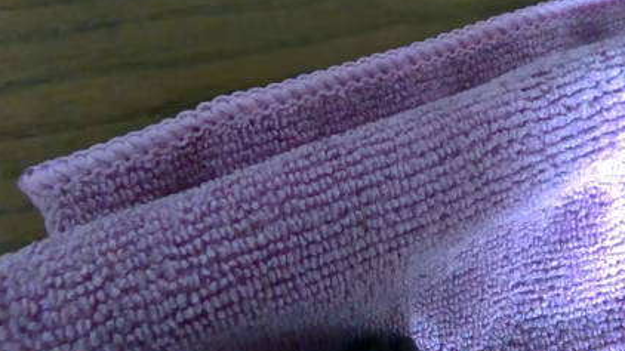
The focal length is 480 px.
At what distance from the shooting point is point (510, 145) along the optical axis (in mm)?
78

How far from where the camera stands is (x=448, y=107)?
3.22 inches

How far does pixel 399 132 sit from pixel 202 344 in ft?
0.149

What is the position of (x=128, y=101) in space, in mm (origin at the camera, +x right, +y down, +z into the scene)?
(-30, -12, 86)

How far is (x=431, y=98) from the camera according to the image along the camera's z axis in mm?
89

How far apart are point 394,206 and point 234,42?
0.040 metres

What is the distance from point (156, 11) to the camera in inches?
3.36

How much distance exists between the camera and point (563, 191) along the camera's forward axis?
83 millimetres

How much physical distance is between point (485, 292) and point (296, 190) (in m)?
0.042

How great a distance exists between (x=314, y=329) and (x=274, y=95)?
0.041 meters

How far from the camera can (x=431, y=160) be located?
0.078m

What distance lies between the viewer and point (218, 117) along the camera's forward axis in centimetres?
8.4

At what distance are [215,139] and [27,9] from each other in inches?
1.36

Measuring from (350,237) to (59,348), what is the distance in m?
0.044

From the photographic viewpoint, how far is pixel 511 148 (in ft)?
0.257

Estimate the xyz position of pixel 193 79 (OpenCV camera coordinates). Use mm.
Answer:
(-20, -16, 87)

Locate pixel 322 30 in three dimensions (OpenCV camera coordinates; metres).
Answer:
(0.002, -0.027, 0.090)

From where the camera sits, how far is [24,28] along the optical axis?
0.271ft
